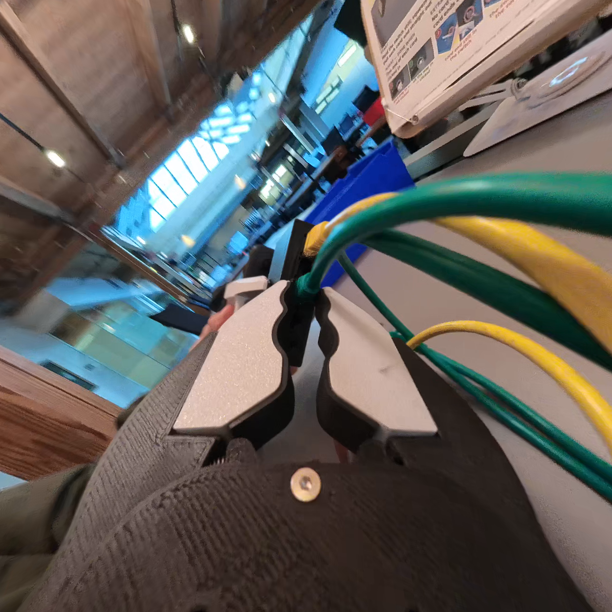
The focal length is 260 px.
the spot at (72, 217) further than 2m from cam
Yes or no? Yes
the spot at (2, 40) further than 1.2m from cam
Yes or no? Yes
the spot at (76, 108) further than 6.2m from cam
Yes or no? No
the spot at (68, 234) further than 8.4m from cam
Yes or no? No
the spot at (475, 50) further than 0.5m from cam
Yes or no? No
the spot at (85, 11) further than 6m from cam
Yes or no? No
